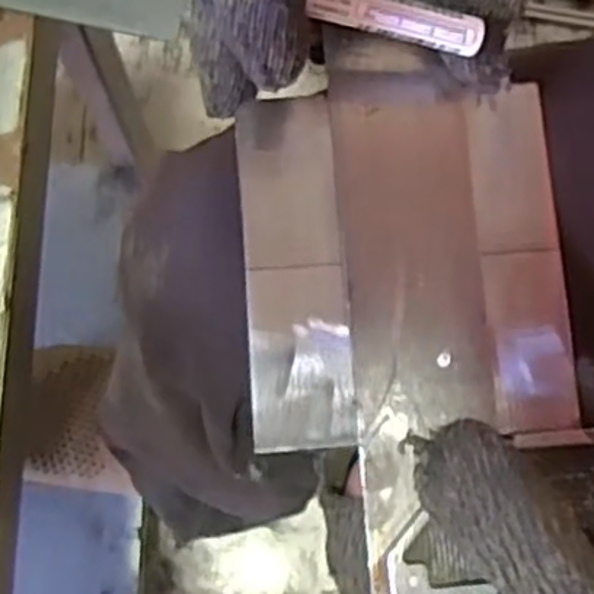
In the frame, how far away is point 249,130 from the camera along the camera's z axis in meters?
0.284

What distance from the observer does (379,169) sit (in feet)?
0.943

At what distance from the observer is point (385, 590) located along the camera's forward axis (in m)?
0.269

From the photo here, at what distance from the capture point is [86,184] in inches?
30.81

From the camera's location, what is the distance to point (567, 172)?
0.292 meters

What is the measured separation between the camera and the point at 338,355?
0.276 metres

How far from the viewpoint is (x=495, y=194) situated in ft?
0.949

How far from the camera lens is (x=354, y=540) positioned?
27.6cm

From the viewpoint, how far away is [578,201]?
0.962 ft

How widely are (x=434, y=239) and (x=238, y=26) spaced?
0.312 ft

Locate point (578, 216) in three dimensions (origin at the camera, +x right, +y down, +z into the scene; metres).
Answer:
(0.091, -0.026, 0.294)

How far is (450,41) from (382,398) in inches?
4.28

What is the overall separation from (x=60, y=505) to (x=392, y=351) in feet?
1.649

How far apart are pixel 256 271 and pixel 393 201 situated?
4.9 centimetres

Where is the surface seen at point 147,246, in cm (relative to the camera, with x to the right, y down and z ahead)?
(-5.1, -1.7, 30.5)

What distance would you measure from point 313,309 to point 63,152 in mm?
729

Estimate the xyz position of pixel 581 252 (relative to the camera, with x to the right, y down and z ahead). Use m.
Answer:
(0.093, -0.015, 0.296)
